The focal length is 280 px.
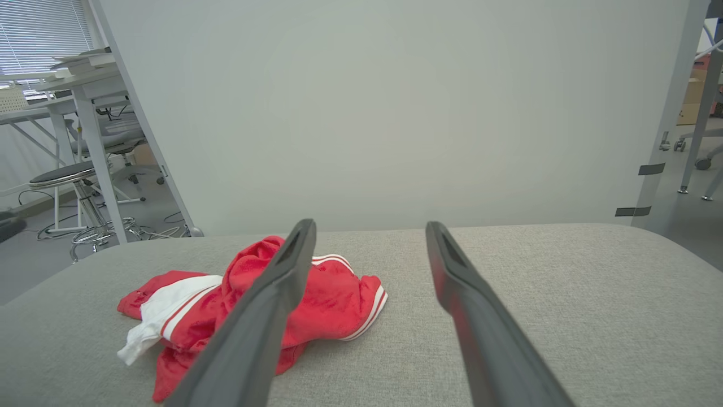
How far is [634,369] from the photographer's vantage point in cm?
21.1

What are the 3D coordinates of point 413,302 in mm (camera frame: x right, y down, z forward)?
(58, 111, 306)

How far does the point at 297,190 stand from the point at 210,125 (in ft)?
0.91

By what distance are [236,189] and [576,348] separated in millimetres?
785

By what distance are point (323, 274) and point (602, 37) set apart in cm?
59.3

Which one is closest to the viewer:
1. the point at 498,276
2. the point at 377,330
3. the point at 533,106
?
the point at 377,330

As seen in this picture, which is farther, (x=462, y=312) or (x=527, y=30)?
(x=527, y=30)

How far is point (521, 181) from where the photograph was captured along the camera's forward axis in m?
0.58

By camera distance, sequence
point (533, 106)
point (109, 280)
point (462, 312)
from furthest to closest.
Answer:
point (533, 106), point (109, 280), point (462, 312)

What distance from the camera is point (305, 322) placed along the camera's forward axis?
23.6 cm

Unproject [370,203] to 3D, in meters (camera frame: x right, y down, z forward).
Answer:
(0.023, 0.004, 0.696)

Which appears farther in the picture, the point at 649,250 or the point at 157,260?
the point at 157,260

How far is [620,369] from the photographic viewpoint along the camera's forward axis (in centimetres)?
21.2

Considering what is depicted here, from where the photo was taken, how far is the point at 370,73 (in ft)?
1.84

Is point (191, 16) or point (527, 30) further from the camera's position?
point (191, 16)

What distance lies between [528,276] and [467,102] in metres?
0.36

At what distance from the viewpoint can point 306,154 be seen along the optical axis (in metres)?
0.68

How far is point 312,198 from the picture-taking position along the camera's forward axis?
730 millimetres

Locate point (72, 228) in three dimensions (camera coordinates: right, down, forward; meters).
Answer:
(-1.837, 0.166, 1.677)

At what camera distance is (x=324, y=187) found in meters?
0.71

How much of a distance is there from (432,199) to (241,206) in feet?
1.77

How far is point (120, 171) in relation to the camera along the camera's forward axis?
2467mm

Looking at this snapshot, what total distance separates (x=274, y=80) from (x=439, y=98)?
0.36 m
